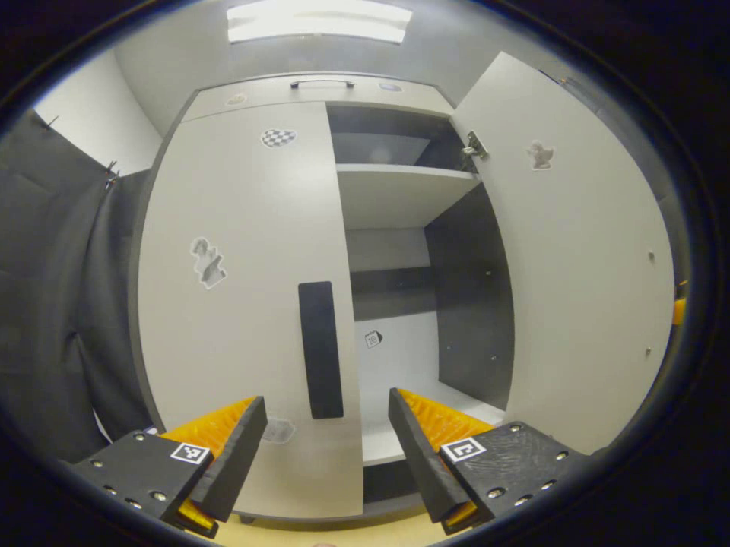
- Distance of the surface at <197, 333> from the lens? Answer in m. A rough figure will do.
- The camera is 0.20m from the surface at <197, 333>.
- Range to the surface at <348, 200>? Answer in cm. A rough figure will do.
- Roughly 41cm from the viewpoint.
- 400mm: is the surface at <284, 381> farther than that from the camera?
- no
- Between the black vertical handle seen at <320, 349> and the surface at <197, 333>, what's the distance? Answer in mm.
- It's about 137mm.
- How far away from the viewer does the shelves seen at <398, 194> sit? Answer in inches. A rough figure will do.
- Maybe 16in.
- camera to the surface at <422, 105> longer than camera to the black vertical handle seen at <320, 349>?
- yes
